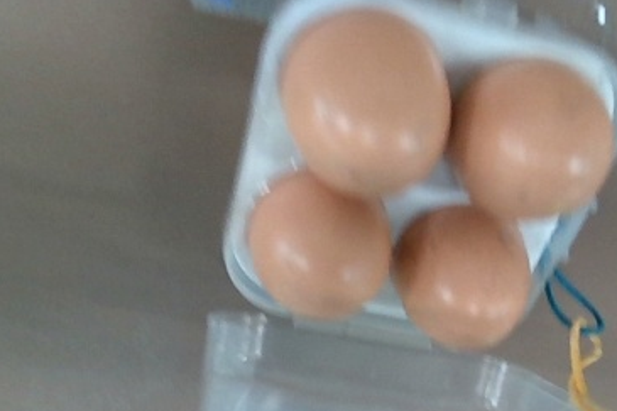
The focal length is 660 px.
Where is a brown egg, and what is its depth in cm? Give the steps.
Location: (365, 97)
Edges: (345, 13), (389, 192)
Apparent size = sqrt((389 - 345)**2 + (192 - 13)**2) = 184 px
Physical size ~ 4.5 cm
Distance from the camera = focal length * physical size / apparent size = 660 * 4.5 / 184 = 16.1 cm
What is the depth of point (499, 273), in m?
0.191
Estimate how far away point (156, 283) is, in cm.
24.2
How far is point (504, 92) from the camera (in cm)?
16.8
